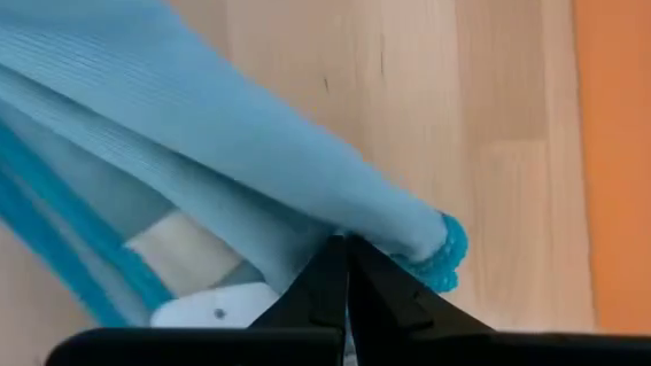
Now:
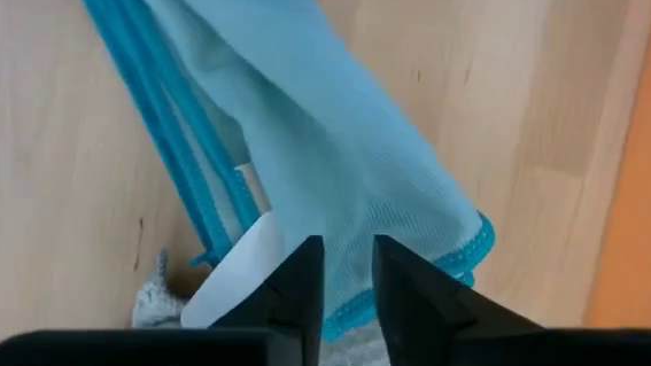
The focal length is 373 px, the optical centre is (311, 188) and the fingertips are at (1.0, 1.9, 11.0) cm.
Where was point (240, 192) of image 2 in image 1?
[139, 273]
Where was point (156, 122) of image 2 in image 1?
[16, 223]
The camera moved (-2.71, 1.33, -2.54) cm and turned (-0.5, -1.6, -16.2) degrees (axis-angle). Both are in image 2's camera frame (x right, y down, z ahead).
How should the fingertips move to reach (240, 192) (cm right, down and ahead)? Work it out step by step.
Same point in image 1: (139, 273)
Lens distortion: small
Without the rotation = (139, 273) rotated by (0.5, 1.6, 16.2) degrees = (135, 219)
Parallax in x = 135 − 240 = -105 px
Pixels from centre = 135 − 311 = -176 px
Depth = (focal length × move right − pixels from centre × move ahead) / parallax = (373 × (-2.71) − (-176) × (-2.54)) / (-105) = (-1010.83 − 447.04) / (-105) = -1457.87 / (-105) = 13.9 cm
Right of the camera = (x − centre x) × depth / focal length = (240 − 311) × 13.9 / 373 = -2.6 cm
Down from the camera = (y − centre y) × depth / focal length = (192 − 188) × 13.9 / 373 = 0.1 cm
From the fingertips = (right, down, depth) − fingertips = (-2.6, 0.1, 13.9) − (1.0, 1.9, 11.0) = (-3.6, -1.8, 2.9) cm
Would the fingertips close on that exact spot? no
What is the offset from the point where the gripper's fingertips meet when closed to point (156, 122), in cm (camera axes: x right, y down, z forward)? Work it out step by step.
Same point in image 1: (16, 223)
Lens distortion: small
Without the rotation = (16, 223) rotated by (0.5, 1.6, 16.2) degrees = (35, 139)
Parallax in x = 35 − 156 = -121 px
Pixels from centre = 35 − 311 = -276 px
Depth = (focal length × move right − pixels from centre × move ahead) / parallax = (373 × (-2.71) − (-276) × (-2.54)) / (-121) = (-1010.83 − 701.04) / (-121) = -1711.87 / (-121) = 14.1 cm
Right of the camera = (x − centre x) × depth / focal length = (156 − 311) × 14.1 / 373 = -5.9 cm
Down from the camera = (y − centre y) × depth / focal length = (122 − 188) × 14.1 / 373 = -2.5 cm
From the fingertips = (right, down, depth) − fingertips = (-5.9, -2.5, 14.1) − (1.0, 1.9, 11.0) = (-6.9, -4.4, 3.1) cm
Would the fingertips close on that exact spot? no
